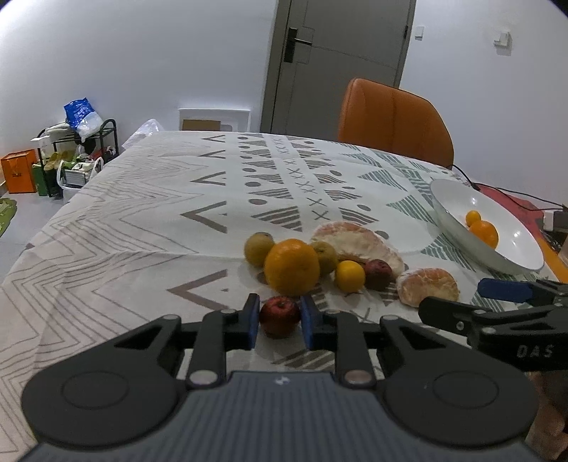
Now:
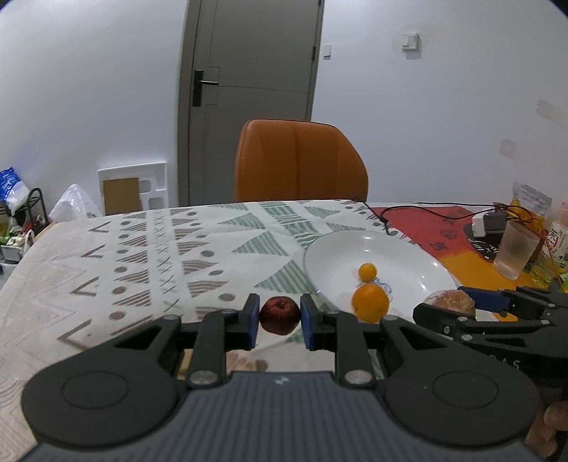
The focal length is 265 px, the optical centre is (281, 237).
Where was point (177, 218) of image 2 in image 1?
[295, 143]
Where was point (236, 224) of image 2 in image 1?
[356, 157]
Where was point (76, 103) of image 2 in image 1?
[163, 43]
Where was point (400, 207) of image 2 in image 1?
[483, 185]
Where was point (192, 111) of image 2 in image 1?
[282, 66]
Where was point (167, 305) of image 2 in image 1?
[311, 201]
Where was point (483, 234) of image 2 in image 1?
[551, 228]
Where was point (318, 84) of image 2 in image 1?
[408, 62]
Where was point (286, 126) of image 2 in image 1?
[387, 90]
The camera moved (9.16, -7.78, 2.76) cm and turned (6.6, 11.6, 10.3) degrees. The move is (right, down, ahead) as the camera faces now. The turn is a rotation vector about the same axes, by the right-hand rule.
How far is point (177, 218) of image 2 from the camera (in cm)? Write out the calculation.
Same point in image 1: (295, 143)
Lens distortion: too large to triangulate
Depth ≈ 44.5 cm
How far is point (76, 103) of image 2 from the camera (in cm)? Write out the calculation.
Same point in image 1: (163, 43)
Lens distortion: too large to triangulate
Depth ≈ 106.0 cm
